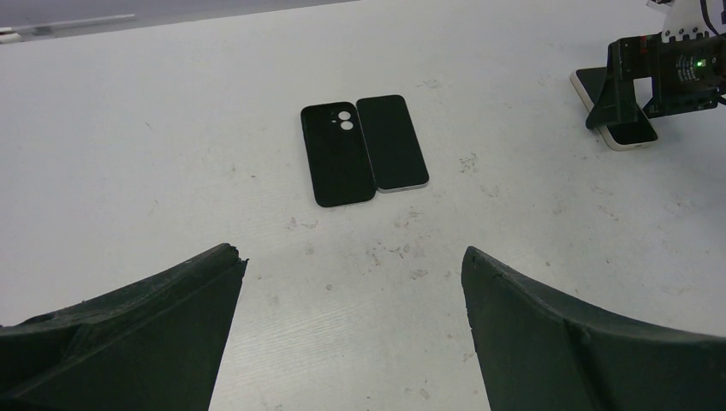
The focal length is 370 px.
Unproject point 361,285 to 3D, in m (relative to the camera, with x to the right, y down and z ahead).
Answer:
(0.001, 0.083, 0.410)

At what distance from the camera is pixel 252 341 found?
1.236 feet

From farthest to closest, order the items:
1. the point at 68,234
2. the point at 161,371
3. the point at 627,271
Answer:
the point at 627,271 → the point at 68,234 → the point at 161,371

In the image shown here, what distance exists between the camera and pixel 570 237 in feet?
1.49

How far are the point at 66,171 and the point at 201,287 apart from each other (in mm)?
458

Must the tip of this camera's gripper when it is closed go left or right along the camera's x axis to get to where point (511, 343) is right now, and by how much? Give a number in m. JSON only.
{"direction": "right", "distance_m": 0.045}

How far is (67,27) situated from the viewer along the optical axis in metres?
0.56

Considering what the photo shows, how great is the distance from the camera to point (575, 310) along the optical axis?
8.3cm

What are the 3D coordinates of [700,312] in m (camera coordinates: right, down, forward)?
(0.394, 0.118, 0.425)

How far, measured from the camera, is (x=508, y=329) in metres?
0.10

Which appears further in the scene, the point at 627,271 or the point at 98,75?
the point at 98,75

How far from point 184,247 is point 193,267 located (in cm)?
33.4

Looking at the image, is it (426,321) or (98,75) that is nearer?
(426,321)

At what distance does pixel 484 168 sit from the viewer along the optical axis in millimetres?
490

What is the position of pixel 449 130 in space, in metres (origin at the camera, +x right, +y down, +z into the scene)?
(0.123, -0.110, 0.514)

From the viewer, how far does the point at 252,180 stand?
457 millimetres

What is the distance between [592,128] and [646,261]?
7.91 inches

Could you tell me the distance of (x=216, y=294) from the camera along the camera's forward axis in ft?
0.41

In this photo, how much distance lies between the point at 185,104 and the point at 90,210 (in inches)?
7.02

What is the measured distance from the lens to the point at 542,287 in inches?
3.92

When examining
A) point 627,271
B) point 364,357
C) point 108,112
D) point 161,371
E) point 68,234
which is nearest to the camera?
point 161,371

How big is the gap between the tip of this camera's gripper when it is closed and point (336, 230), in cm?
28.8

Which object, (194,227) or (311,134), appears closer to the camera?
(194,227)

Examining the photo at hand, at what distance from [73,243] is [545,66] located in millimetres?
693

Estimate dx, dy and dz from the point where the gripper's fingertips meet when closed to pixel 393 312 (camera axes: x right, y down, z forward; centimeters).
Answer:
(4.0, 9.4, 25.0)

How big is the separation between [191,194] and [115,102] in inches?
7.36

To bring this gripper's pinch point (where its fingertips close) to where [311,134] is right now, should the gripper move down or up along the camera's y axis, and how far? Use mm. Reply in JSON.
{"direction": "up", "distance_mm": 116}
